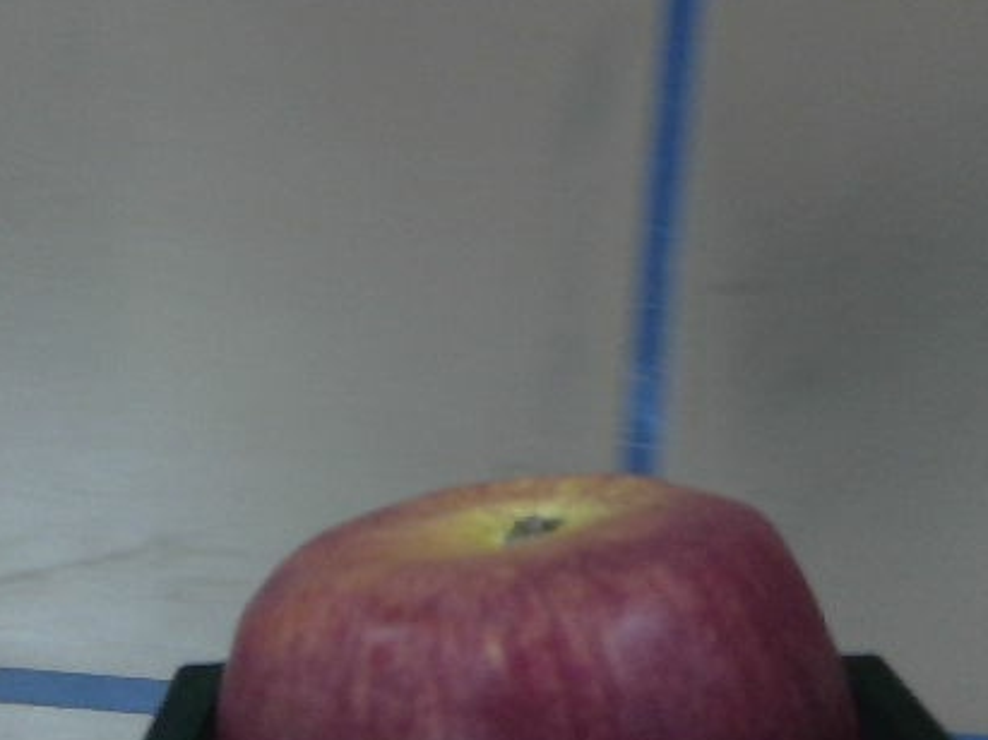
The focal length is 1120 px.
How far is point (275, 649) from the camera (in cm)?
13.7
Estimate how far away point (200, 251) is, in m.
0.30
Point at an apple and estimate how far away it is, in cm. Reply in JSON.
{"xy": [558, 673], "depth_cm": 12.5}
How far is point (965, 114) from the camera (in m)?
0.29
